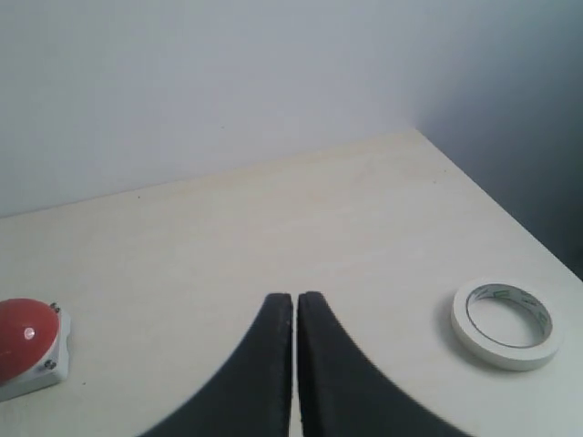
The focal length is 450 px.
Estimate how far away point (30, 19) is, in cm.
52.5
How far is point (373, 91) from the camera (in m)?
0.729
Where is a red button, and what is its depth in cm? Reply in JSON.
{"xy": [29, 322], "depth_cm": 44.1}
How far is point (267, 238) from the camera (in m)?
0.603
